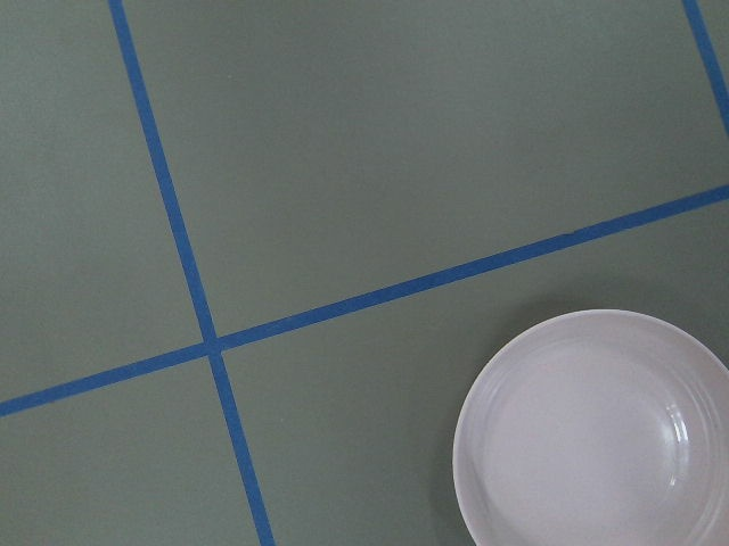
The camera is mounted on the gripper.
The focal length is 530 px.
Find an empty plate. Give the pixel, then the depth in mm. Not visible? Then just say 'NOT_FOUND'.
x=592, y=437, 371 mm
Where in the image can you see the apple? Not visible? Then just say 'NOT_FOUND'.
NOT_FOUND
